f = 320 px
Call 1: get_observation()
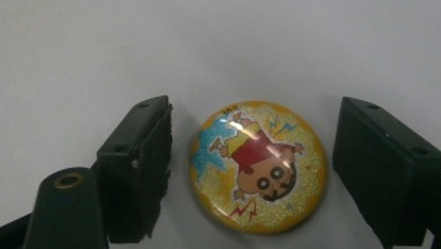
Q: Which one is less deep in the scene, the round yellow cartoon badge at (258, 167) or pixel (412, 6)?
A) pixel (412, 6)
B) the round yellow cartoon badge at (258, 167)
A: B
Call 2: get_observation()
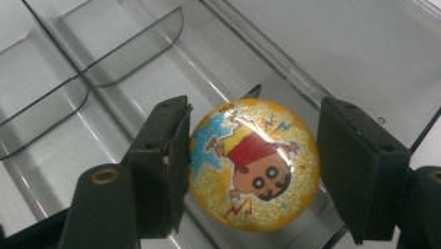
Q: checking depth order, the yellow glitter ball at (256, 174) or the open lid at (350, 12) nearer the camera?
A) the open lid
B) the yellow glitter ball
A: B
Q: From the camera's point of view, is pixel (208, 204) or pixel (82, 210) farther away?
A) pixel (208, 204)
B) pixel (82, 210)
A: A
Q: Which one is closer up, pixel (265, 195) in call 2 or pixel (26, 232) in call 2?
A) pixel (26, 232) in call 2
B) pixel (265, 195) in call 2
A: A
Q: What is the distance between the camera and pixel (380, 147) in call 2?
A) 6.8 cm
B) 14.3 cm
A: A
